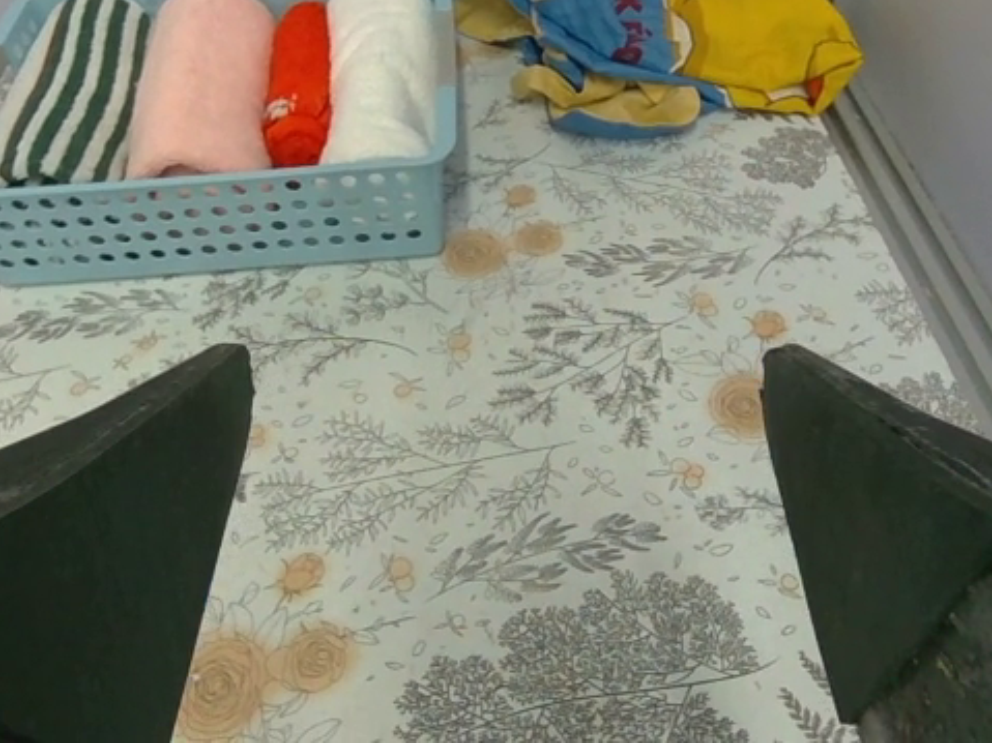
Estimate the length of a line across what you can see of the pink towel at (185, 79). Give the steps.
Physical size ~ 7.3 cm
Edge pixels: (140, 78), (266, 82)
Apparent size = sqrt((266 - 140)**2 + (82 - 78)**2) = 126 px
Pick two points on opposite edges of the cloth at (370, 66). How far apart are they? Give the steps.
Physical size ~ 6.3 cm
Edge pixels: (331, 65), (433, 69)
Apparent size = sqrt((433 - 331)**2 + (69 - 65)**2) = 102 px
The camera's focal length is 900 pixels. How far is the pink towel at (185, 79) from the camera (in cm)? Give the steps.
Distance = focal length * physical size / apparent size = 900 * 7.3 / 126 = 52.1 cm
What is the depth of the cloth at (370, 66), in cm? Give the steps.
Distance = focal length * physical size / apparent size = 900 * 6.3 / 102 = 55.6 cm
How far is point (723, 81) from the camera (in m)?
0.61
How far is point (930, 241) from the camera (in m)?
0.54
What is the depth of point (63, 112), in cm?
51.4
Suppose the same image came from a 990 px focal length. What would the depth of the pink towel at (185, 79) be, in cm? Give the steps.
Distance = focal length * physical size / apparent size = 990 * 7.3 / 126 = 57.4 cm
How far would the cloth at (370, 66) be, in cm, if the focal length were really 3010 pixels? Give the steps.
Distance = focal length * physical size / apparent size = 3010 * 6.3 / 102 = 185.9 cm
